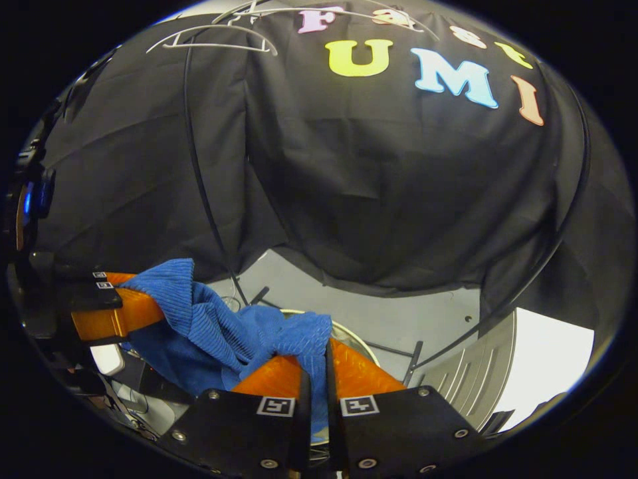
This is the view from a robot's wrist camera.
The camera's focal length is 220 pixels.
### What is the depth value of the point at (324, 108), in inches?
27 in.

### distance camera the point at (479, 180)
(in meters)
0.62 m.

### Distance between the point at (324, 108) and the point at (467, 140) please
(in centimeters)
56 cm.

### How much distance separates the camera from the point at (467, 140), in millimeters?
550 mm.

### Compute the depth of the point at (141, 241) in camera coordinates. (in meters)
0.67 m.

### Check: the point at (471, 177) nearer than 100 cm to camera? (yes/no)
Yes.

